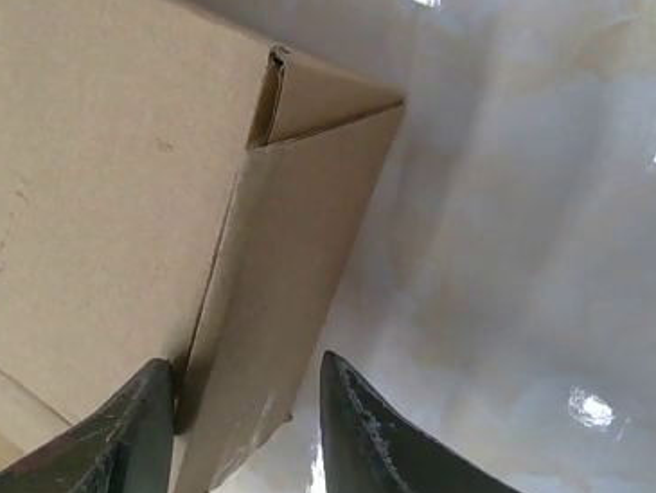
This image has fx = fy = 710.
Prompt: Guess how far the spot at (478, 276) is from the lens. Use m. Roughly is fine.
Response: Around 0.16 m

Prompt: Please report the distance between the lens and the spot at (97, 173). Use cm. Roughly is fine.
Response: Around 14 cm

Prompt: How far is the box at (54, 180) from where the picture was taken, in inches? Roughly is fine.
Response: Around 6 in

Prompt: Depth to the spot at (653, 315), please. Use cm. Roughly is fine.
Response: Around 14 cm

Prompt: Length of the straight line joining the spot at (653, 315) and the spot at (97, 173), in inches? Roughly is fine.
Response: Around 4 in

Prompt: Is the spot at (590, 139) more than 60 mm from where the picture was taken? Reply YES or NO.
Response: YES

